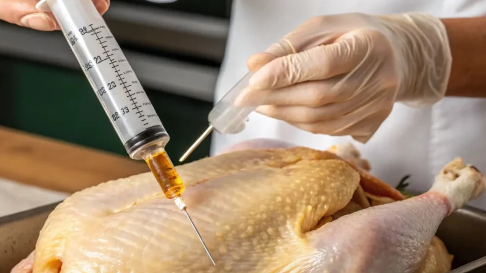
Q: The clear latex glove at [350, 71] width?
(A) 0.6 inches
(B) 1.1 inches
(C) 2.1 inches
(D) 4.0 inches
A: D
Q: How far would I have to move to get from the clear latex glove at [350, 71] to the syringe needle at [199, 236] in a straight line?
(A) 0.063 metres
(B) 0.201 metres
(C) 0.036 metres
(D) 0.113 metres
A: B
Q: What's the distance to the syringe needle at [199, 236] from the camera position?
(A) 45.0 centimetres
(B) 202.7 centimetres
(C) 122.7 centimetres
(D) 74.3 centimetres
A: D
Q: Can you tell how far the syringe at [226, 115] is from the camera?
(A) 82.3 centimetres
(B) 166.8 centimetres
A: A
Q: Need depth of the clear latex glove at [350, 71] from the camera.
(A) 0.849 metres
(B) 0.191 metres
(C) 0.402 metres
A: A
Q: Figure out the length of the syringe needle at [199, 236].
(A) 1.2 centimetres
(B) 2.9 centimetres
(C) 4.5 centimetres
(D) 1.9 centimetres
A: C
